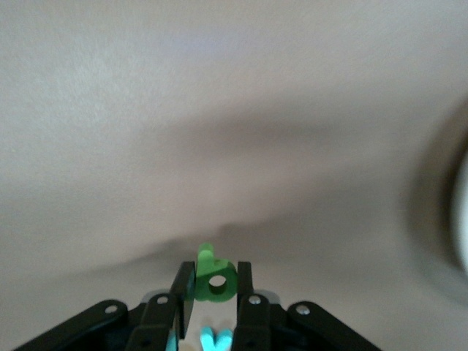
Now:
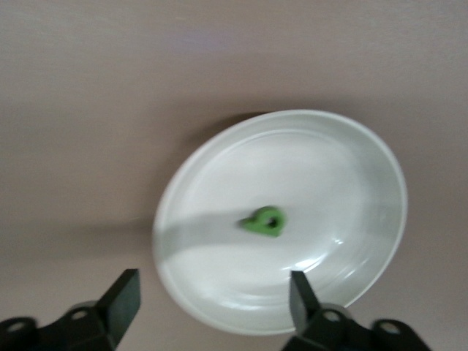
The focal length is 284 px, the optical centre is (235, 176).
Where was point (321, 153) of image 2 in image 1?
out of view
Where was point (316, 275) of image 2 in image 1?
out of view
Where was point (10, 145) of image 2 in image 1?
[287, 152]
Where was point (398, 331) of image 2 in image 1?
on the gripper
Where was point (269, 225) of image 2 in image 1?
out of view
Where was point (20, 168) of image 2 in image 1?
[294, 176]
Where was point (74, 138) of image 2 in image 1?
[348, 131]
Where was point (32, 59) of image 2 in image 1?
[311, 56]
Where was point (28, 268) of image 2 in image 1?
[296, 287]
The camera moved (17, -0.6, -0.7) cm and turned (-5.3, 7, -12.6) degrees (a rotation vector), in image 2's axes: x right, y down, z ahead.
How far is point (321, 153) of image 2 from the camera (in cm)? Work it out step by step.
Same point in image 1: out of view, so can't triangulate
Estimated depth ~ 21.9 cm
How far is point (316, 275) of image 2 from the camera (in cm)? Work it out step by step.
Same point in image 1: out of view, so can't triangulate
Estimated depth ~ 26.3 cm
